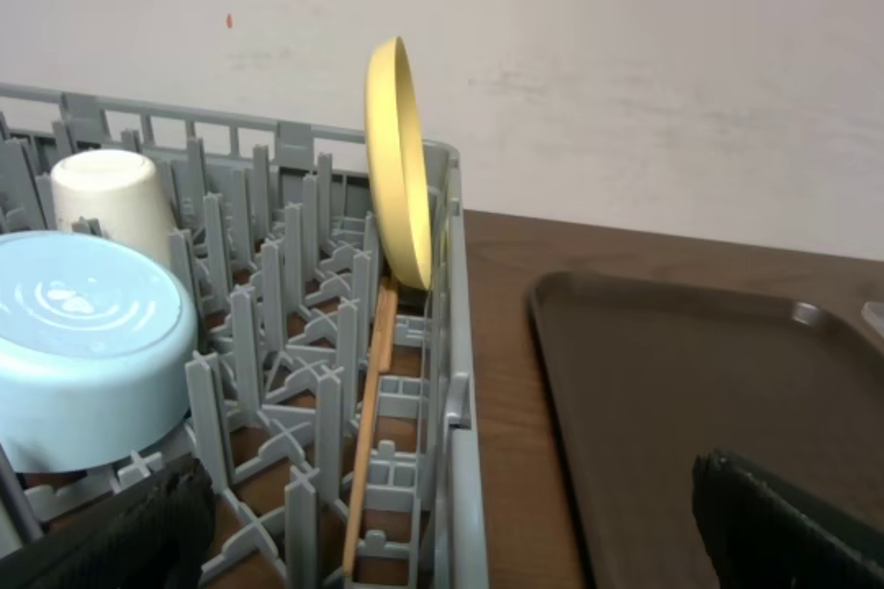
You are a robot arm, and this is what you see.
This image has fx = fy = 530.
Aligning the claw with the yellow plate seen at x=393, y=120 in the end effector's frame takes 3cm left and 3cm up.
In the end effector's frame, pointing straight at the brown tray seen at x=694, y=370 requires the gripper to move down.
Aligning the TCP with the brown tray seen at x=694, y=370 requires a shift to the right.
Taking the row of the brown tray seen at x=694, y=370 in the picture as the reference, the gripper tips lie below it.
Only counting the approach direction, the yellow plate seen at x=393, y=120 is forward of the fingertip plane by 26cm.
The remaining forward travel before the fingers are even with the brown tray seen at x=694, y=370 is 28cm.
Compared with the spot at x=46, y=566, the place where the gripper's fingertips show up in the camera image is higher.
